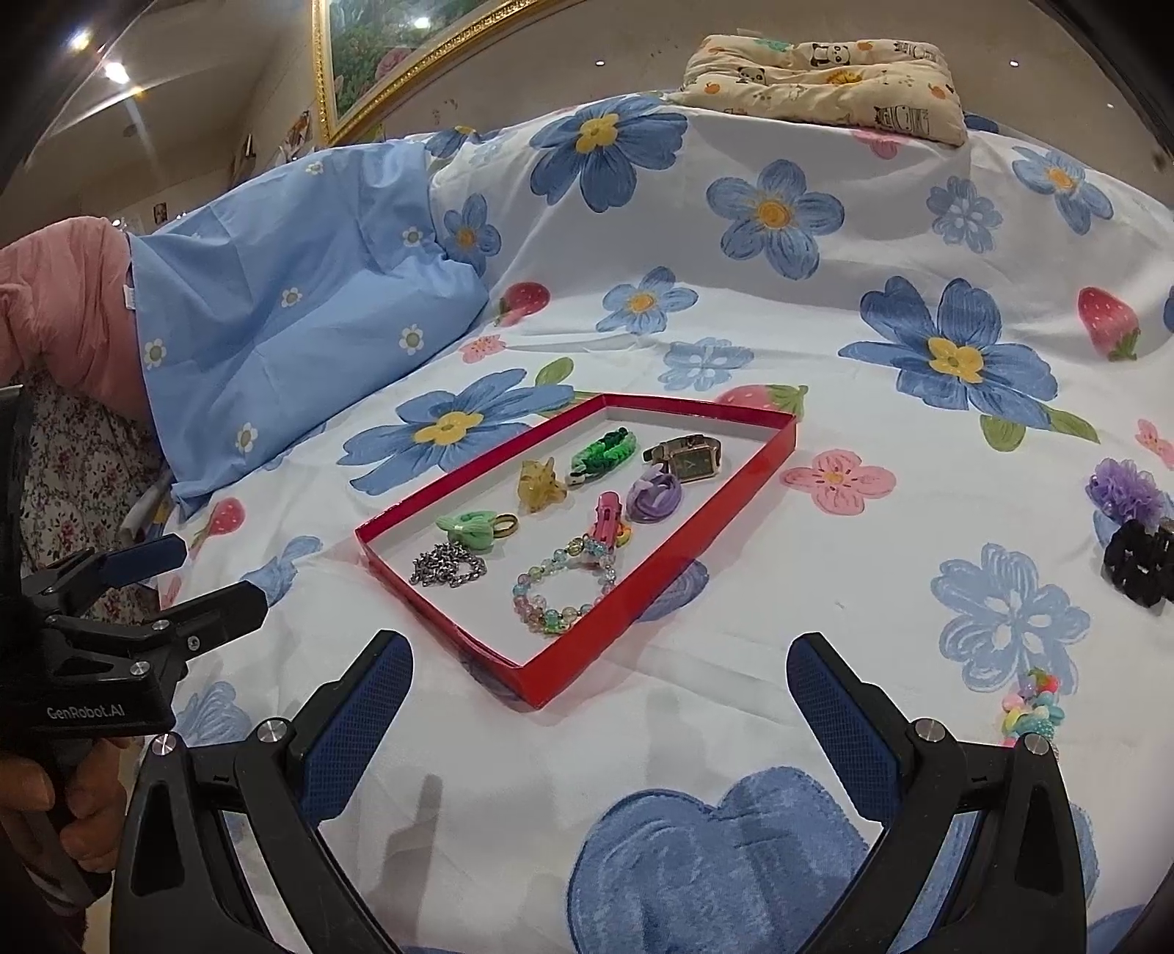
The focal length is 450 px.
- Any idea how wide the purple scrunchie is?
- Around 1.2 in
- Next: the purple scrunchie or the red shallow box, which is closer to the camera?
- The purple scrunchie
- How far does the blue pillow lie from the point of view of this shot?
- Around 26.7 in
